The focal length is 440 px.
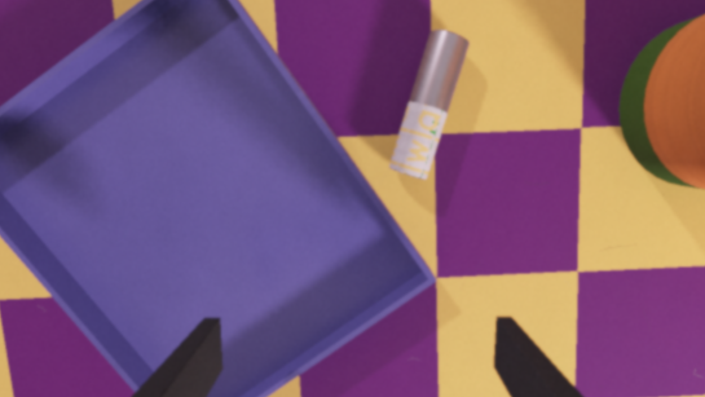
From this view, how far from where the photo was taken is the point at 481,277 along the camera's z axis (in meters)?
0.170

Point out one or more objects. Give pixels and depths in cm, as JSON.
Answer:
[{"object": "battery", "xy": [430, 102], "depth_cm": 14.7}, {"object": "tray", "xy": [190, 198], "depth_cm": 16.5}]

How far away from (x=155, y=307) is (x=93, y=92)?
0.082 metres

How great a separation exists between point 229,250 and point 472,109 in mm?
106

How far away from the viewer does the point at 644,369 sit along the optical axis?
174mm

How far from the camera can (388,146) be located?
16.4 cm

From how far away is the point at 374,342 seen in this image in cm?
17.4

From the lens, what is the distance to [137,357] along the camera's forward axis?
0.565 ft

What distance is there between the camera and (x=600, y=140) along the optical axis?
16.1 centimetres

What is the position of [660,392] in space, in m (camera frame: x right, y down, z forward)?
(0.129, 0.081, 0.175)

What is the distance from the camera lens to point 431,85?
146 mm

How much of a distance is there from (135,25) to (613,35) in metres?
0.170

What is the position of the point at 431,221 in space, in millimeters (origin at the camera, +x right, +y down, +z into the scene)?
(31, 9, 167)

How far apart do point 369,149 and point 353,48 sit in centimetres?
3.7

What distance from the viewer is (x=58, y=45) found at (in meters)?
0.161
